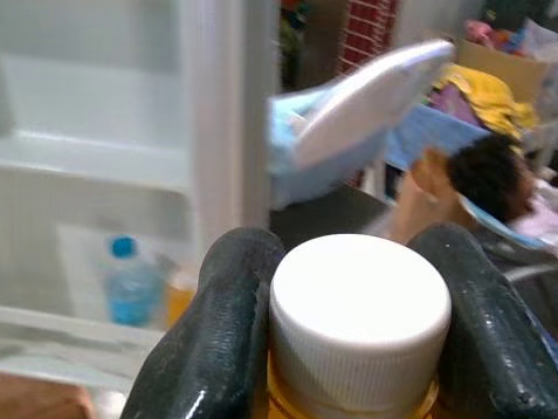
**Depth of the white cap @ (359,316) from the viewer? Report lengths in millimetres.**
66 millimetres.

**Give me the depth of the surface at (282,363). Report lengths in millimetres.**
70 millimetres.

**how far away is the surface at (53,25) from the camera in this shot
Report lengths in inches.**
19.7 inches.

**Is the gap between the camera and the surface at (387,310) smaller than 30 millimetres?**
No.

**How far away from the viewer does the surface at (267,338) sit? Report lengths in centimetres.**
7.0 centimetres.

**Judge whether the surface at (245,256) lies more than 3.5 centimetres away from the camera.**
Yes.

